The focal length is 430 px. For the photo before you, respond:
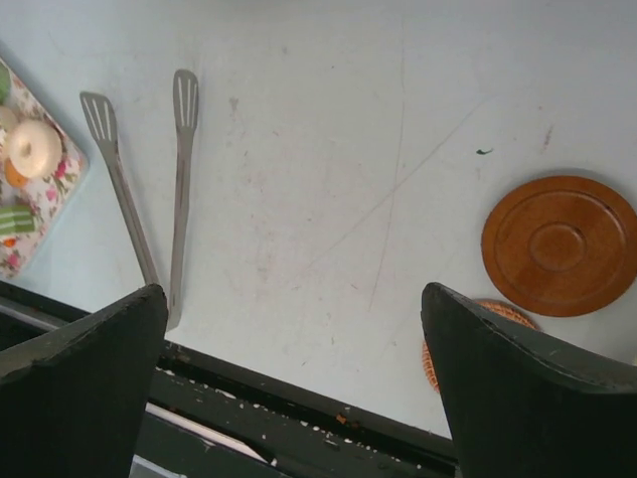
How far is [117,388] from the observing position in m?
0.11

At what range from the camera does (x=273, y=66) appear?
415 millimetres

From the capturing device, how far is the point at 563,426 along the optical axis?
0.07 metres

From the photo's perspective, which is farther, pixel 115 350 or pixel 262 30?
pixel 262 30

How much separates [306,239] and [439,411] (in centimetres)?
19.7

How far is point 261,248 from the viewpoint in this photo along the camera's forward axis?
1.427ft

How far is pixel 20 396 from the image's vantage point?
69 millimetres

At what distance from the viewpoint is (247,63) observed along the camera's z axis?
1.389 ft

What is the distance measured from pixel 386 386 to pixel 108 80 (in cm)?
44.6

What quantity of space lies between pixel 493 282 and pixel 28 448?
35.2 cm

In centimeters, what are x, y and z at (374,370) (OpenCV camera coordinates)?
(5.2, 12.3, 40.8)

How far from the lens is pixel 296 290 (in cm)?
42.7

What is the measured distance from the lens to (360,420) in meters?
0.42

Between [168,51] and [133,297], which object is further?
[168,51]

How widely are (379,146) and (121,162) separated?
295mm

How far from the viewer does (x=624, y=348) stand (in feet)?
1.12

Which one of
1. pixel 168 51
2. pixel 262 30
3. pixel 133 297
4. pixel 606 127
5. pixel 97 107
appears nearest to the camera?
pixel 133 297

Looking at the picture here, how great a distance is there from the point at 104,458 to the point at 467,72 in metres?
0.37

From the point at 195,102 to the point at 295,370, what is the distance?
0.967ft

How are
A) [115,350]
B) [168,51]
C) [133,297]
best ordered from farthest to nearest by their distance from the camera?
[168,51], [133,297], [115,350]

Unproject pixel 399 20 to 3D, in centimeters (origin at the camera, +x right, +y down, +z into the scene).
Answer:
(6.9, -18.7, 37.5)

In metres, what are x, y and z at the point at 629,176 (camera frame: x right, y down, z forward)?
(0.230, -0.046, 0.332)

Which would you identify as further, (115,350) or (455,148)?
(455,148)
